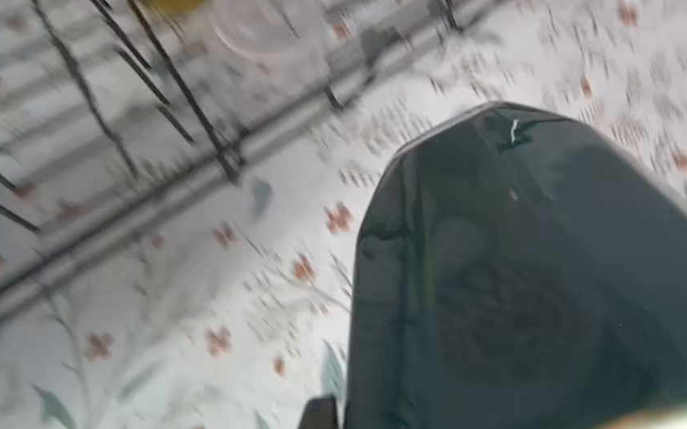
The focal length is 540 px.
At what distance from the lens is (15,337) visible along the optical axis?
1.015 ft

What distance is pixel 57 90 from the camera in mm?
346

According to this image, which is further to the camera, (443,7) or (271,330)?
(443,7)

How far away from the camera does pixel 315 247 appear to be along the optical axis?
1.100 feet

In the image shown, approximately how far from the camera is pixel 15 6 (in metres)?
0.358

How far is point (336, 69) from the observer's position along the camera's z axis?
1.204 ft

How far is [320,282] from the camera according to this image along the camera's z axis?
1.084 feet

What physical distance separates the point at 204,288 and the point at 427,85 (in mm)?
191

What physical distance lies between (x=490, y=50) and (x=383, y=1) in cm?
8.6

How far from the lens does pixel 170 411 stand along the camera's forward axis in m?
0.307

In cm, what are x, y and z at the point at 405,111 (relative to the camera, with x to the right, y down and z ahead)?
(4.2, -6.7, 36.4)

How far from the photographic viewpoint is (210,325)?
320 millimetres

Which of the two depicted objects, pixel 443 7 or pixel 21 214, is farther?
pixel 443 7

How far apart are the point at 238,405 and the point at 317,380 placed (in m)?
0.043

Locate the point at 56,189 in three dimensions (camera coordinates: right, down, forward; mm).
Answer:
(-168, -17, 330)

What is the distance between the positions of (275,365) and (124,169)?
0.142 meters

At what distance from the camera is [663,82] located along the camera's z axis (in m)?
0.390

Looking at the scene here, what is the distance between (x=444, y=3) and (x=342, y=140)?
13.3cm

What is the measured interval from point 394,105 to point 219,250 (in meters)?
0.143

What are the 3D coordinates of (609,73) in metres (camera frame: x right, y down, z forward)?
(0.199, -0.099, 0.388)
